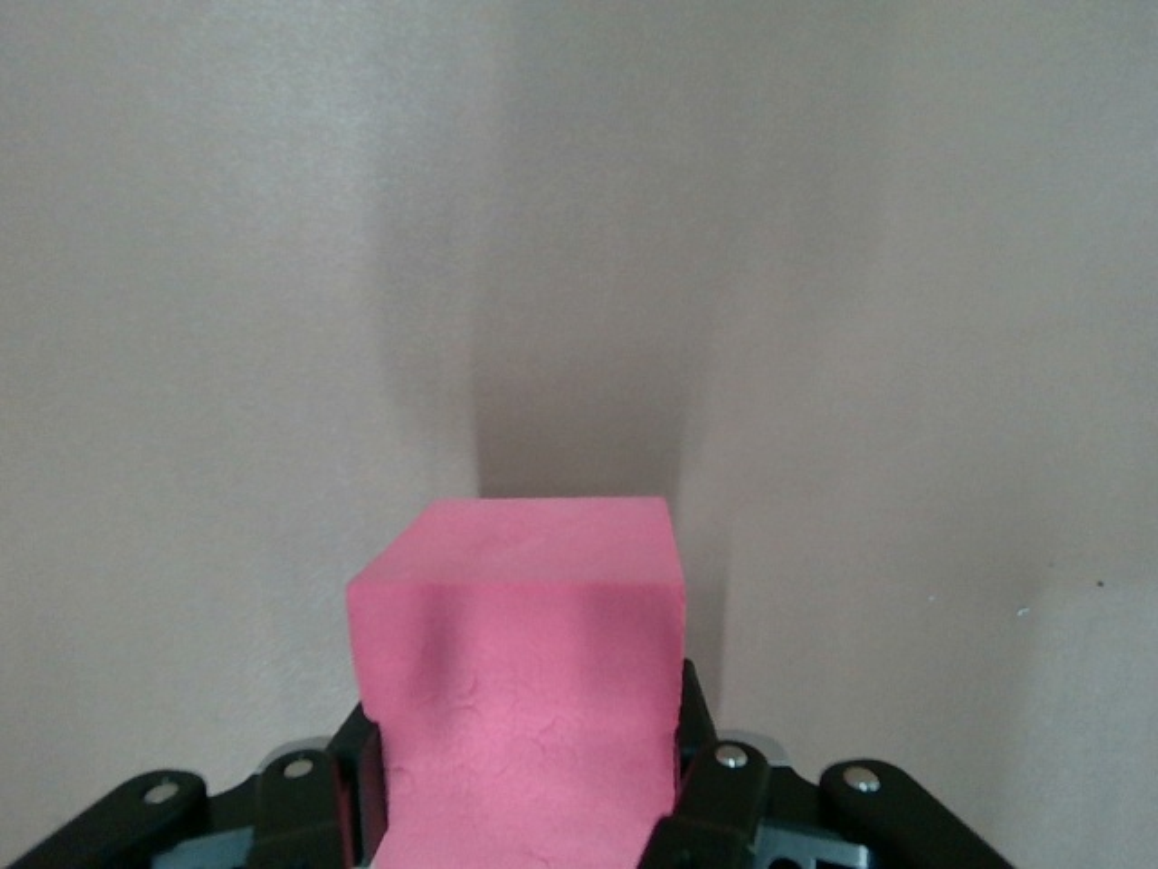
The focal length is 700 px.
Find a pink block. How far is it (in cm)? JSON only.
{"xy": [516, 625], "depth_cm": 11.8}
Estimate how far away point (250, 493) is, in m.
0.210
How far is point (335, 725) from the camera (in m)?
0.228
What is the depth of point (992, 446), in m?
0.237
